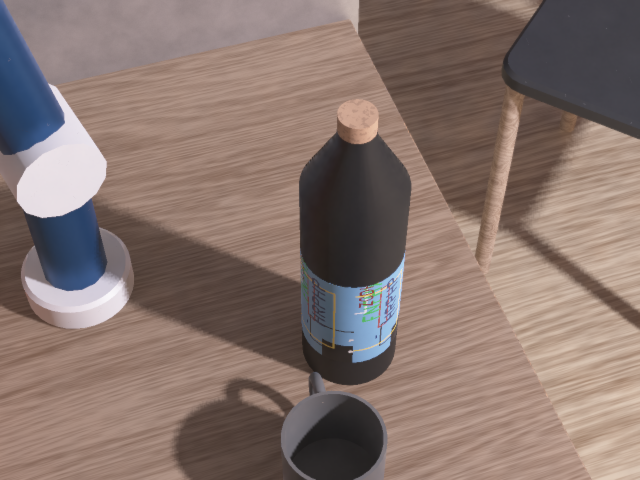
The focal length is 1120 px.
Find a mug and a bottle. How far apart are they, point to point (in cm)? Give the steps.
Mug: at (333, 437), depth ≈ 99.1 cm
Bottle: at (352, 249), depth ≈ 86.7 cm
Offset across the image ≈ 16.8 cm
Depth offset = 99.1 − 86.7 = 12.4 cm
Total distance = √(offset across the image² + depth offset²) = √(16.8² + 12.4²) = 20.9 cm
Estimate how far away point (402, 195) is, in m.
0.856
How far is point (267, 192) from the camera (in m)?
1.172
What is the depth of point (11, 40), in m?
0.818
